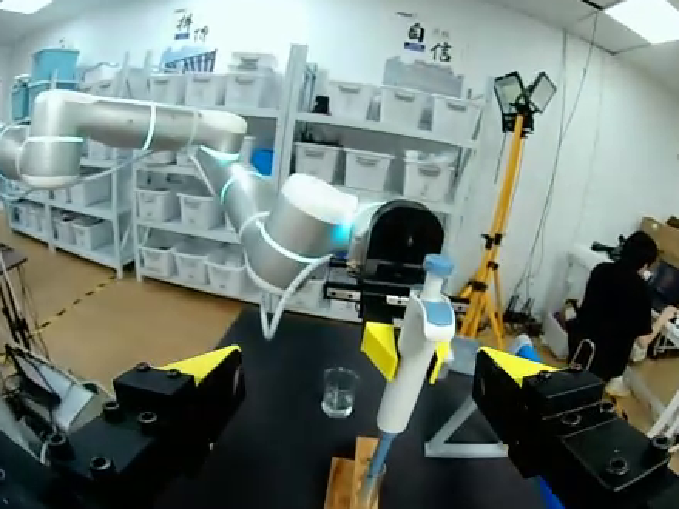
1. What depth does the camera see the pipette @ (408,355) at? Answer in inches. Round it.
8
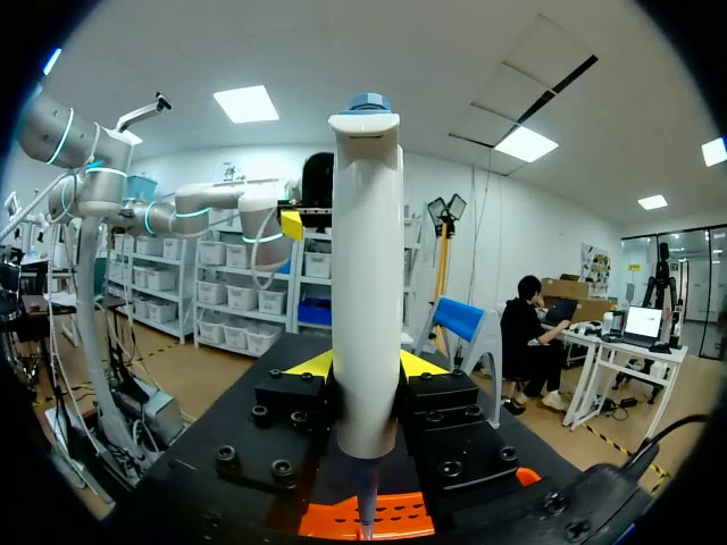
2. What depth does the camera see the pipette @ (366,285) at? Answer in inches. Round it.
3
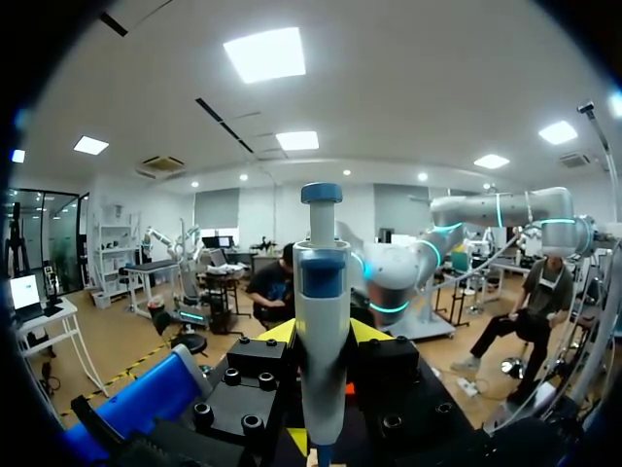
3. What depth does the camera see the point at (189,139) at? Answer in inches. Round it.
90
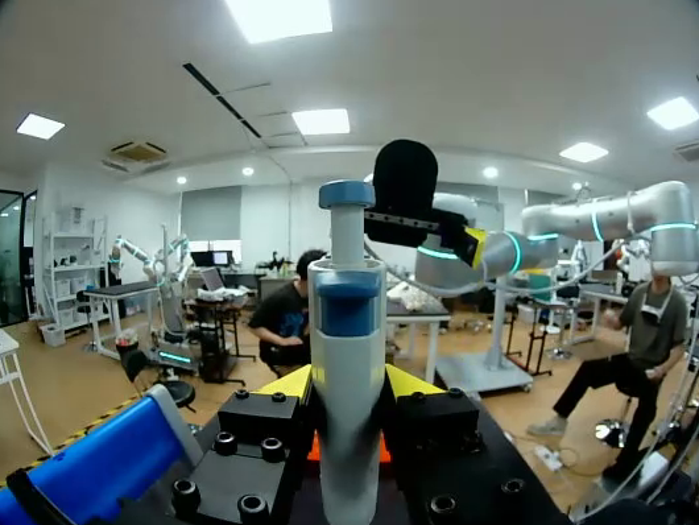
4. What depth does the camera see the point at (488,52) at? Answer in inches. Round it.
57
